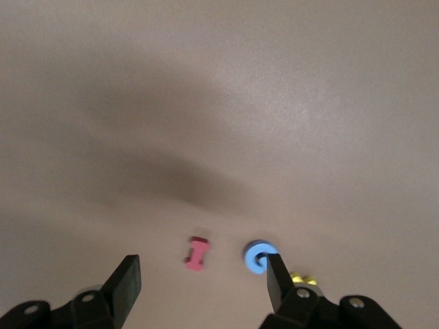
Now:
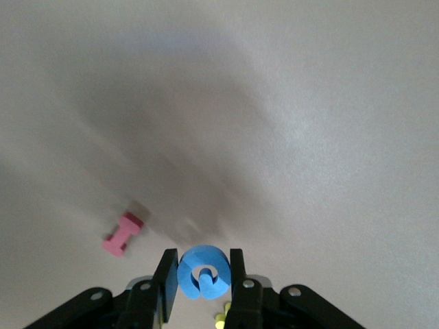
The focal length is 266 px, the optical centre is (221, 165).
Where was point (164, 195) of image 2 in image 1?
[216, 214]
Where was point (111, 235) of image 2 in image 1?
[189, 257]
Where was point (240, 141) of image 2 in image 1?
[255, 155]
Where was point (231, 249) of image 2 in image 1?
on the gripper
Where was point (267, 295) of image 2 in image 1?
on the gripper
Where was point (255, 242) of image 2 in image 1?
[295, 223]
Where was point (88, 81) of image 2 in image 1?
[133, 156]
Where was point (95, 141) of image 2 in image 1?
[153, 196]
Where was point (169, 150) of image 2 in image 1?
[208, 181]
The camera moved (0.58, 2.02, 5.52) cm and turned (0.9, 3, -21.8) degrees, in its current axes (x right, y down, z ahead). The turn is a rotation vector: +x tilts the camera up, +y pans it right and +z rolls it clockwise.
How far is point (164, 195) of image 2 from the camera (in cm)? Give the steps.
Match in image 1: (216, 214)
Lens distortion: small
With the camera's turn undone = (216, 214) rotated by (-0.9, -3, 21.8) degrees = (184, 210)
Parallax in x = 184 − 164 = 20 px
Pixels from centre = 184 − 221 = -37 px
Depth = (focal length × move right − pixels from centre × move ahead) ÷ parallax = (266 × 0.58 − (-37) × 5.52) ÷ 20 = (154.28 − (-204.24)) ÷ 20 = 358.52 ÷ 20 = 17.9 cm
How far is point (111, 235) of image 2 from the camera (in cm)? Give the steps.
Match in image 1: (189, 257)
Lens distortion: small
With the camera's turn undone = (189, 257) rotated by (-0.9, -3, 21.8) degrees = (142, 241)
Parallax in x = 142 − 111 = 31 px
Pixels from centre = 142 − 221 = -79 px
Depth = (focal length × move right − pixels from centre × move ahead) ÷ parallax = (266 × 0.58 − (-79) × 5.52) ÷ 31 = (154.28 − (-436.08)) ÷ 31 = 590.36 ÷ 31 = 19.0 cm
